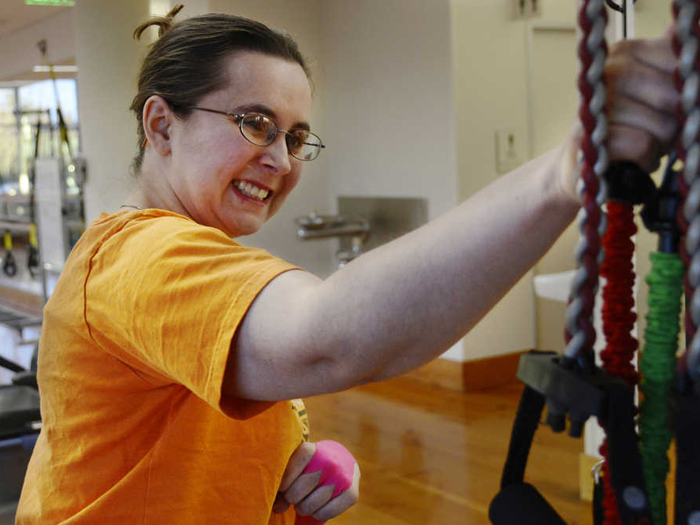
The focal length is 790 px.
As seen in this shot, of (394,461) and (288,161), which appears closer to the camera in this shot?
(288,161)

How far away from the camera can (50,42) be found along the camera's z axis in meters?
6.71

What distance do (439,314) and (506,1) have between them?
421 centimetres

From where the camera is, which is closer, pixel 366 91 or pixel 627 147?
pixel 627 147

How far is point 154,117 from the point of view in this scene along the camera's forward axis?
36.5 inches

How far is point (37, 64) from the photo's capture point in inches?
280

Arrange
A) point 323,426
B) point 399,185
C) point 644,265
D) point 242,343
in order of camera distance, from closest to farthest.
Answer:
point 242,343
point 644,265
point 323,426
point 399,185

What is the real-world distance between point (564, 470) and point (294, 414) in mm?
2404

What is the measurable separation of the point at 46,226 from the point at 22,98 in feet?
13.9

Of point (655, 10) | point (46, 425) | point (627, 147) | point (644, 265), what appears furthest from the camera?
point (644, 265)

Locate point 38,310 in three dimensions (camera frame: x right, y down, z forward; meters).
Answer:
(-3.02, 0.47, 7.63)

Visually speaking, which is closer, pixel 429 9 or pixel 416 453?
pixel 416 453

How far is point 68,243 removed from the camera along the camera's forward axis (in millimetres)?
5496

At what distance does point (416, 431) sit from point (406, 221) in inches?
53.9

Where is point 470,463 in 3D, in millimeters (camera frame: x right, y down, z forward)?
(498, 831, 3275)

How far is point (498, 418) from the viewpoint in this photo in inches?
152

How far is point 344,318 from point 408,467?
2.89 m

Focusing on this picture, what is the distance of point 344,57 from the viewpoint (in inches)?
196

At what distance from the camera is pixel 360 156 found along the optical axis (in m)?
4.95

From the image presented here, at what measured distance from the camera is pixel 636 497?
40 centimetres

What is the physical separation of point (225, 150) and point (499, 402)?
3453 millimetres

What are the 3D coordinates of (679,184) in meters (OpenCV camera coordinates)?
(0.16, -0.04, 0.39)

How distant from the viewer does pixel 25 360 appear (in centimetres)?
572
